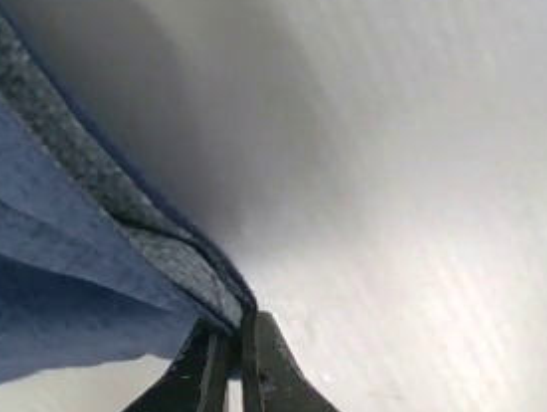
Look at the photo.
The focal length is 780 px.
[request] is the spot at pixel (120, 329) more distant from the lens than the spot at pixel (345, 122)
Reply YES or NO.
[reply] YES
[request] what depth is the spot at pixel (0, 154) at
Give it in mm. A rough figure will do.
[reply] I'd estimate 139 mm.
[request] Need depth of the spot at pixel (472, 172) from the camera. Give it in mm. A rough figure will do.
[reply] The camera is 143 mm from the spot at pixel (472, 172).
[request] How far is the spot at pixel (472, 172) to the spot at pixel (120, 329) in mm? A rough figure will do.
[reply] Around 79 mm, point to point.
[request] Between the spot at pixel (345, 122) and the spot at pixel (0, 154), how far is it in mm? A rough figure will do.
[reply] It's about 62 mm.
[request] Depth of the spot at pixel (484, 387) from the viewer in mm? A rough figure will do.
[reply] The spot at pixel (484, 387) sits about 184 mm away.
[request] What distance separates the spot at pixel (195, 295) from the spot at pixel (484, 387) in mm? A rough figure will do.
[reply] Around 80 mm, point to point.
